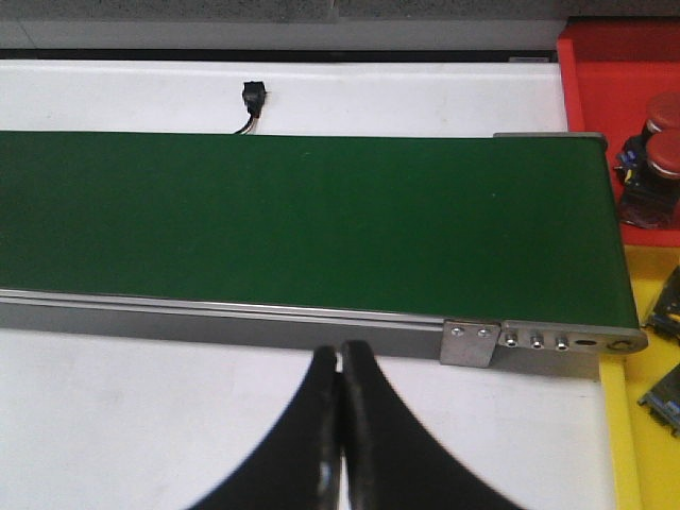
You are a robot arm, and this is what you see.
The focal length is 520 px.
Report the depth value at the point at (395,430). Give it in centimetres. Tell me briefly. In this image, the depth of the point at (395,430) is roughly 7.8 centimetres.
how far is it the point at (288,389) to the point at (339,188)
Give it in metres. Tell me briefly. The distance of the point at (288,389) from the point at (339,188) is about 0.148 metres.
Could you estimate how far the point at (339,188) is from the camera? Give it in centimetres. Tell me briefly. Measured from the camera, the point at (339,188) is 37.6 centimetres away.
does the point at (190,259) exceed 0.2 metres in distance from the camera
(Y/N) Y.
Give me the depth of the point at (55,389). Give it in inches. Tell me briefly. The point at (55,389) has a depth from the camera of 15.5 inches.
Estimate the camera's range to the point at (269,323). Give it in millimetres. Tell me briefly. The camera is separated from the point at (269,323) by 347 millimetres.
